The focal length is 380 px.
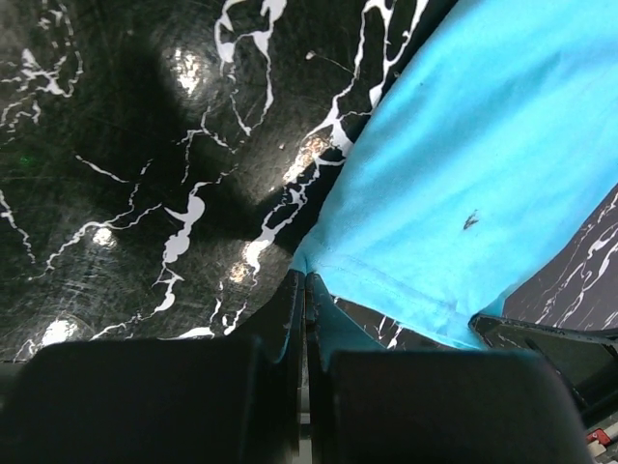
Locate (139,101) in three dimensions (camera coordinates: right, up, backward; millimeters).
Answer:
(-52, 40, -113)

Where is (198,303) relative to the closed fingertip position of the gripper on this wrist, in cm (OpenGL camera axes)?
(-4.6, -0.9, -1.0)

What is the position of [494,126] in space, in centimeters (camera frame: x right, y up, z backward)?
(8.9, 5.3, -18.1)

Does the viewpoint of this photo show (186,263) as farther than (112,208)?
Yes

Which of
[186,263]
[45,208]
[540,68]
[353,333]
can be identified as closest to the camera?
[353,333]

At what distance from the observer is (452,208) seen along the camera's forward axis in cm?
19.8

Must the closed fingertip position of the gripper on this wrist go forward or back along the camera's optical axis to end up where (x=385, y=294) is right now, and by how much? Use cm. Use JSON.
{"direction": "forward", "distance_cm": 5.5}

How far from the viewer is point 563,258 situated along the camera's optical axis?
11.67 inches

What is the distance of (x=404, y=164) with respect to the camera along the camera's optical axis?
168 millimetres

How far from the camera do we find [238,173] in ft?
0.454

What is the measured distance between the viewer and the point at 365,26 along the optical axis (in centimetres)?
13.3

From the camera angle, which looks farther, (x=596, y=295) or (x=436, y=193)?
(x=596, y=295)

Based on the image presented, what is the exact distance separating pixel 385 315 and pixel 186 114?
0.492 ft

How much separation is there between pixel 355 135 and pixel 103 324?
12.4 centimetres

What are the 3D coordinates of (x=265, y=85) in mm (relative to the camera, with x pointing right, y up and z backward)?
(-15, 51, -127)

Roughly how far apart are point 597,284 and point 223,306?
369mm

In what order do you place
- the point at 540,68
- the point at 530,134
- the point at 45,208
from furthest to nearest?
1. the point at 530,134
2. the point at 540,68
3. the point at 45,208

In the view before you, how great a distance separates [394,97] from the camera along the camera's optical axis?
0.150 m

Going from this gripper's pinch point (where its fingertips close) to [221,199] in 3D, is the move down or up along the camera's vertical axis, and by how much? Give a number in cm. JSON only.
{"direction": "up", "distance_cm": 3.3}

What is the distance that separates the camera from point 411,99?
0.154 metres

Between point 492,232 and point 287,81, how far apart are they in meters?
0.163

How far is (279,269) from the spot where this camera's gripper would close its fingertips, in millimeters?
24

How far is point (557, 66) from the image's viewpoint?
0.595 feet

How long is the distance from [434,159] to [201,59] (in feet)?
0.360

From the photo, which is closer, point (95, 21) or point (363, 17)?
point (95, 21)

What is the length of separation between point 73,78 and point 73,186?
0.032m

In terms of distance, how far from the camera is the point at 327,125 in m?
0.145
